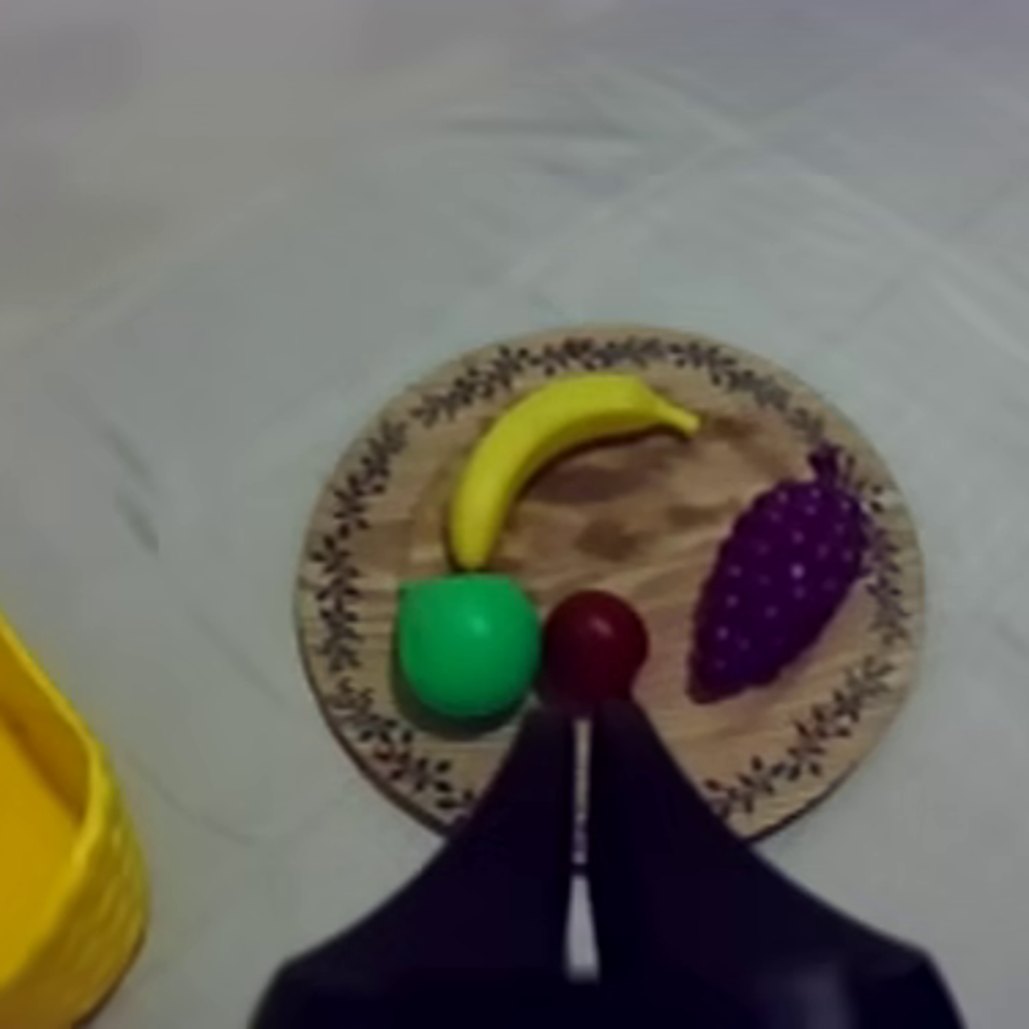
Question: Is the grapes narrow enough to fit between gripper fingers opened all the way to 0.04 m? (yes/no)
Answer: No

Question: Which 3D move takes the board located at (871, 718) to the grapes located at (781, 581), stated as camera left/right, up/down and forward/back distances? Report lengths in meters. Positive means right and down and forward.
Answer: [-0.046, -0.067, +0.003]

